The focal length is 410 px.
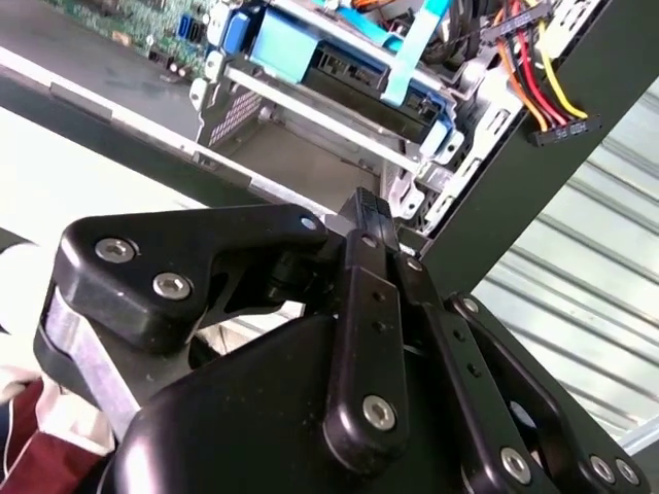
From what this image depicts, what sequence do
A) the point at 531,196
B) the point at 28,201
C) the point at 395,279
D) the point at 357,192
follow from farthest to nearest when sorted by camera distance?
the point at 28,201 > the point at 531,196 > the point at 357,192 > the point at 395,279

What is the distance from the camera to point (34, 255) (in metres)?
0.49

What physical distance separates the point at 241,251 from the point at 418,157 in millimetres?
149

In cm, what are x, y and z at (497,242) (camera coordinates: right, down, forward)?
(8.8, -0.1, 21.1)

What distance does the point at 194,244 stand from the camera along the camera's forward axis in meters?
0.09

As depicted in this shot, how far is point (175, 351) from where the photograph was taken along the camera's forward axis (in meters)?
0.07

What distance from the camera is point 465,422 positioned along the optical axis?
7.3cm

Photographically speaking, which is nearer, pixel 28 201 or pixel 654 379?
pixel 28 201

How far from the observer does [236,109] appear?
0.28 meters

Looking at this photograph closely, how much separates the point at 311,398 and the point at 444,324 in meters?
0.04

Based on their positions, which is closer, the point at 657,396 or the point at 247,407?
the point at 247,407

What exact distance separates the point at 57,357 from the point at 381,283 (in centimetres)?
7.0

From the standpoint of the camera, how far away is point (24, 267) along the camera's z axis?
0.49 meters

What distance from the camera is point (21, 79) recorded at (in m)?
0.20

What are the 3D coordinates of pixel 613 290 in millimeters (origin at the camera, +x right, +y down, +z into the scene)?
(296, 48, 419)

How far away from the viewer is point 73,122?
0.20 m

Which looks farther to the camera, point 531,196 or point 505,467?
point 531,196

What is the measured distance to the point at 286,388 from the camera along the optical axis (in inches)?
2.71

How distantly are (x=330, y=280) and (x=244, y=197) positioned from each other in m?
0.12

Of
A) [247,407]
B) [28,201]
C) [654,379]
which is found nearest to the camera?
[247,407]

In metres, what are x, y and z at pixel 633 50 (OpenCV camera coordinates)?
(0.122, -0.078, 0.161)

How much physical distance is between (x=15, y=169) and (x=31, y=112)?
0.28 m

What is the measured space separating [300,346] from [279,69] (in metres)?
0.16
